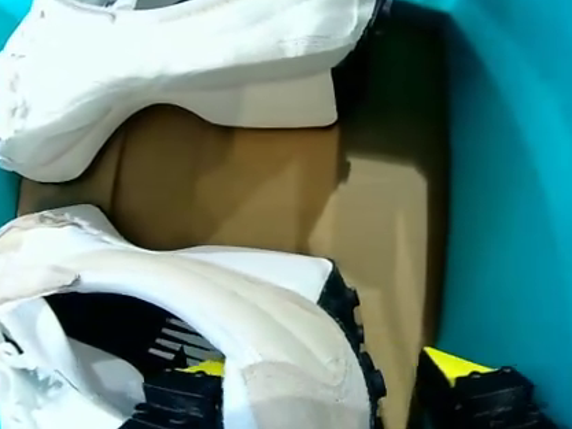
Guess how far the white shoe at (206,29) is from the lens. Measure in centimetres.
8.4 cm
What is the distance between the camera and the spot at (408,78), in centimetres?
15.8 cm
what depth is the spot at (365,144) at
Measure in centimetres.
15.6 cm
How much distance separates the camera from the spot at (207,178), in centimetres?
16.2 cm
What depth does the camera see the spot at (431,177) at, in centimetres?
15.0 cm
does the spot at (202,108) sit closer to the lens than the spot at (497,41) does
no
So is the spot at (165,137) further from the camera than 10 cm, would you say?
yes
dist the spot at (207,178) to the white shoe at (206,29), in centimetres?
9.1 cm
